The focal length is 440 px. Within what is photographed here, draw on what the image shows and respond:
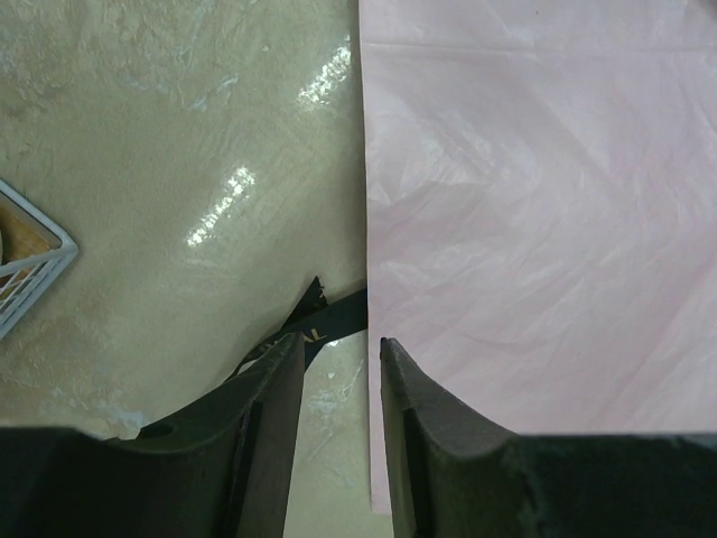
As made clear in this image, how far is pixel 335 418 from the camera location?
0.26 m

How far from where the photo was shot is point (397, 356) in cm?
11.9

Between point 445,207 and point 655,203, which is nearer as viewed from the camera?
point 445,207

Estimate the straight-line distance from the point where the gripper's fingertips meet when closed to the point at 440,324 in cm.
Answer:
9.6

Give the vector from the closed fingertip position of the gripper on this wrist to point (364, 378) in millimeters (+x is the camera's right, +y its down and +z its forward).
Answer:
(7, 36, 100)

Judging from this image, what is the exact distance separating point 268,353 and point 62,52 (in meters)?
0.18

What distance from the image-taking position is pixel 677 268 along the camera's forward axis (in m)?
0.24

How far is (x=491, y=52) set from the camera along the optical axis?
20.2cm

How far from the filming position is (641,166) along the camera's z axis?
0.23 meters

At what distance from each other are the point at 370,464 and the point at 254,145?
0.19m

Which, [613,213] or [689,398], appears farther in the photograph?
[689,398]

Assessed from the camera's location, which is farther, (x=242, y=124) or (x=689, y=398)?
(x=689, y=398)

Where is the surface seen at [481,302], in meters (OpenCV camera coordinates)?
(0.060, 0.015, 0.229)

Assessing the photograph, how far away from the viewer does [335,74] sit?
20.6cm

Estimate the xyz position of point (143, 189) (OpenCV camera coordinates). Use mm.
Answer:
(-108, -40, 212)

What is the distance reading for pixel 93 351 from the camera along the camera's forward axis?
0.23 meters

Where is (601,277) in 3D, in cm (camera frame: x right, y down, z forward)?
(12.9, 0.3, 23.7)

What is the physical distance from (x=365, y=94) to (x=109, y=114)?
12.1 cm

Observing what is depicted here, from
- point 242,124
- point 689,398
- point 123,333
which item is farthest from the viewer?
point 689,398

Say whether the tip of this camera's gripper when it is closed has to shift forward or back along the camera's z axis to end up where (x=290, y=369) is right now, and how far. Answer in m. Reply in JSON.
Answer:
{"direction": "back", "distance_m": 0.033}

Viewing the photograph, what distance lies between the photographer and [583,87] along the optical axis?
0.21 metres

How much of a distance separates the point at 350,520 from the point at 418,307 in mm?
153

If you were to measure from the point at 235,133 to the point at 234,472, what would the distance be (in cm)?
17.9

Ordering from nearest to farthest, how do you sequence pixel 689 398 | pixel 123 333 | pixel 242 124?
pixel 242 124
pixel 123 333
pixel 689 398

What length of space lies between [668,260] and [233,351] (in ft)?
0.81

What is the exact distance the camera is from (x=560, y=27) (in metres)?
0.20

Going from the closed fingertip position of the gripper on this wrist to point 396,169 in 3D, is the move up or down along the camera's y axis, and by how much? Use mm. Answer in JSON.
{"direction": "up", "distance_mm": 71}
